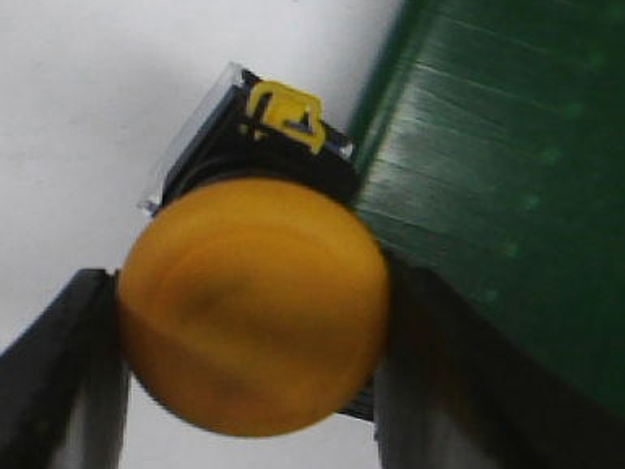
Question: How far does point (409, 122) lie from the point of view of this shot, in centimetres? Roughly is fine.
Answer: Around 23 cm

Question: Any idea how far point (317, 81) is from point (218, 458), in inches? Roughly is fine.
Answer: Around 6 in

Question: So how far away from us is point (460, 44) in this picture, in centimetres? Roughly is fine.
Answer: Around 23 cm

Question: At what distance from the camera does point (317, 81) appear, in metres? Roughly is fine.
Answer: Around 0.29 m

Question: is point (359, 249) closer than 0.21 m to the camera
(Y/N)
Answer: Y

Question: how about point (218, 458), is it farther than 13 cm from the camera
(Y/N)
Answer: Y

